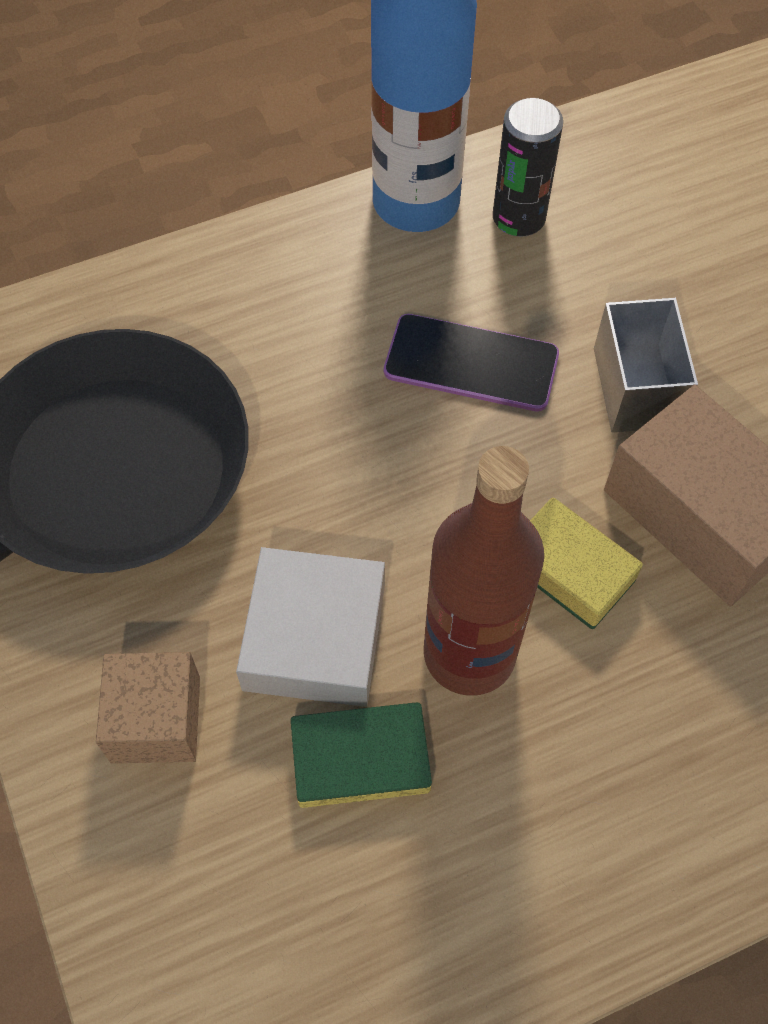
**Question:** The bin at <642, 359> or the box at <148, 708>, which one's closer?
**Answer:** the box

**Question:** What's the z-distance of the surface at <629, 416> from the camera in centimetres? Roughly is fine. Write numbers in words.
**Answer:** one hundred five centimetres

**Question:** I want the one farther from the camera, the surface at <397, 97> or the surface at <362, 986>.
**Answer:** the surface at <397, 97>

